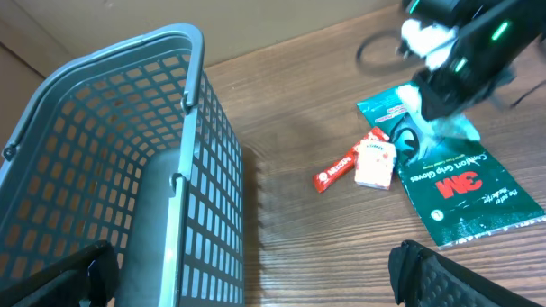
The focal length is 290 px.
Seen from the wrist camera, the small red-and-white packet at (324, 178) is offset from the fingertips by 12 cm right.
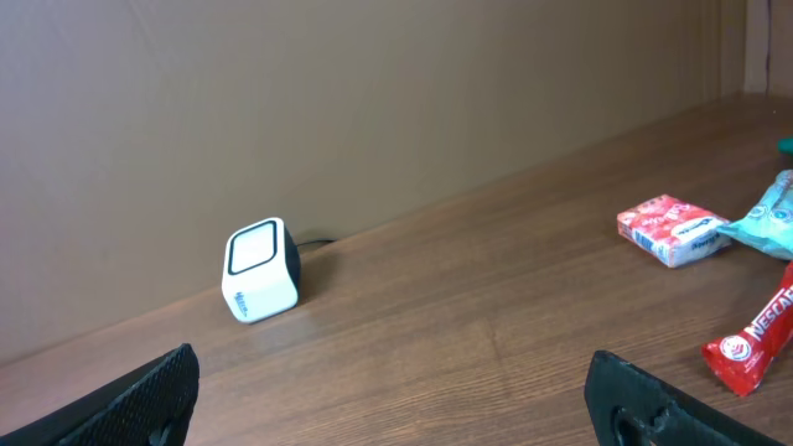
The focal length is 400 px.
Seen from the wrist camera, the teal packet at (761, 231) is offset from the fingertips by 27 cm right.
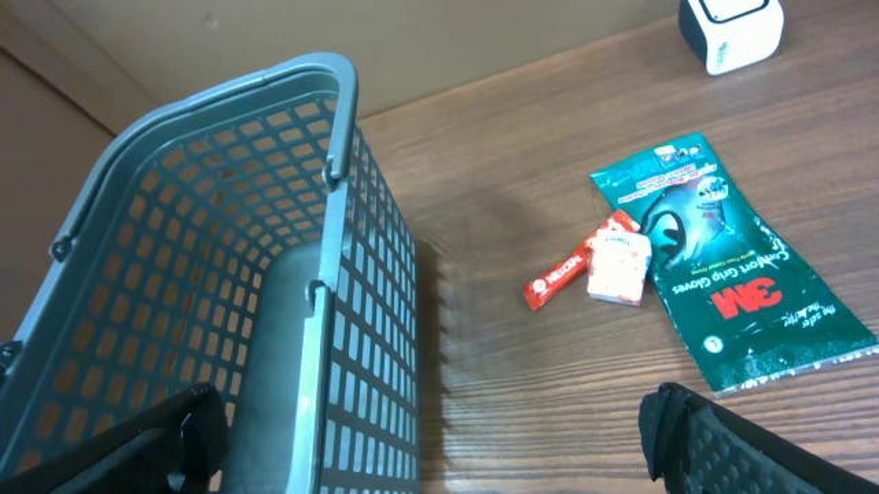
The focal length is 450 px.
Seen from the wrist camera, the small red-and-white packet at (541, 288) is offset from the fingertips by 12 cm right.
